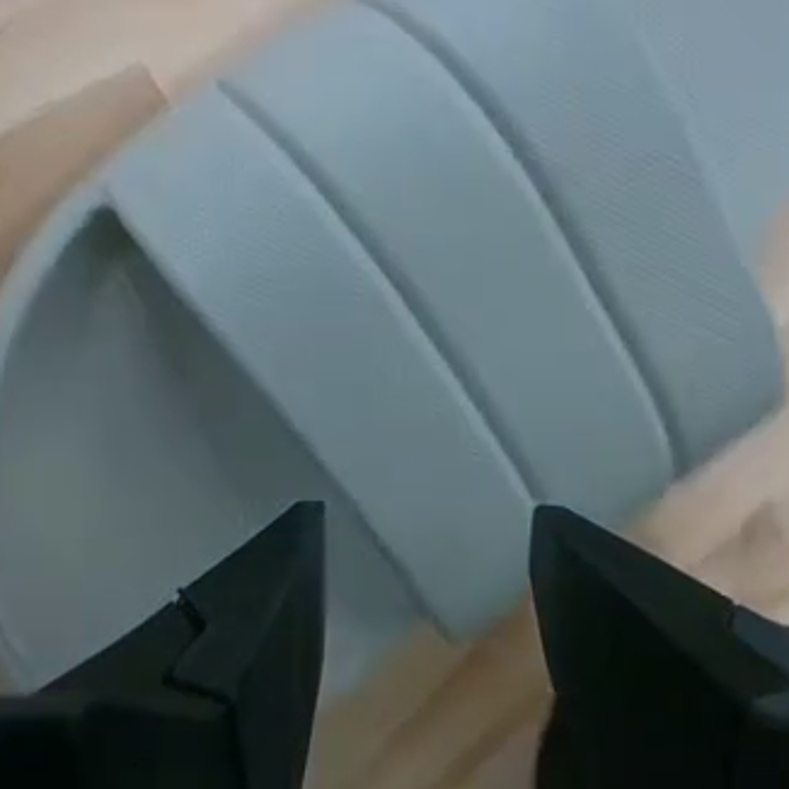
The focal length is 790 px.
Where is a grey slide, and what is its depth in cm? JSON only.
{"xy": [388, 298], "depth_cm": 11.0}
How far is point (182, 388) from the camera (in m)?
0.134
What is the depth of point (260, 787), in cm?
6.8
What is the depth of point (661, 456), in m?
0.128
